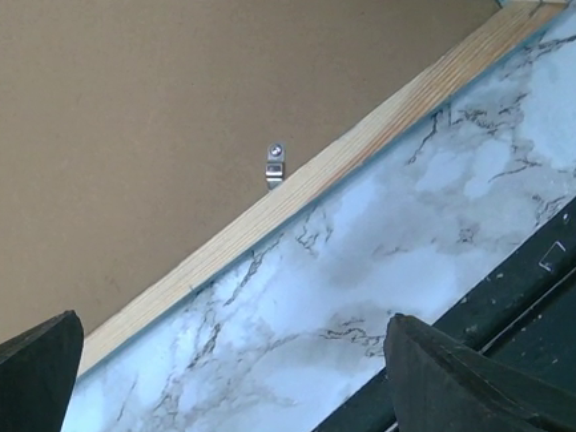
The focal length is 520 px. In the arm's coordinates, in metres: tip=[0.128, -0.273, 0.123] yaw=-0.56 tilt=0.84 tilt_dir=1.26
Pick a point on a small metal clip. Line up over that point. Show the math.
Small metal clip: pixel (276, 154)
Spot straight below the gripper: (303, 286)
Offset right in the picture ≈ -0.012 m
Offset up in the picture ≈ 0.063 m
Picture right, in the arm's axes = (cos(yaw), sin(yaw)) = (cos(-0.56), sin(-0.56)) = (0.847, -0.531)
Picture up, in the arm's axes = (-sin(yaw), cos(yaw)) = (0.531, 0.847)
Move = offset right * picture right + offset up * picture up = -0.012 * (0.847, -0.531) + 0.063 * (0.531, 0.847) = (0.023, 0.060) m
New position = tip + move = (0.128, -0.273) + (0.023, 0.060) = (0.151, -0.213) m
Distance to move = sqrt(0.023^2 + 0.060^2) = 0.064 m
Lined up before moving (within 0.02 m)? 0.064 >= 0.02, so no
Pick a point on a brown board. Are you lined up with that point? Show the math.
Brown board: pixel (57, 110)
Spot straight below the gripper: (303, 286)
Offset right in the picture ≈ -0.133 m
Offset up in the picture ≈ 0.092 m
Picture right, in the arm's axes = (cos(yaw), sin(yaw)) = (cos(-0.56), sin(-0.56)) = (0.847, -0.531)
Picture up, in the arm's axes = (-sin(yaw), cos(yaw)) = (0.531, 0.847)
Move = offset right * picture right + offset up * picture up = -0.133 * (0.847, -0.531) + 0.092 * (0.531, 0.847) = (-0.064, 0.149) m
New position = tip + move = (0.128, -0.273) + (-0.064, 0.149) = (0.064, -0.124) m
Distance to move = sqrt((-0.064)^2 + 0.149^2) = 0.162 m
Lined up (within 0.02 m)? 0.162 >= 0.02, so no
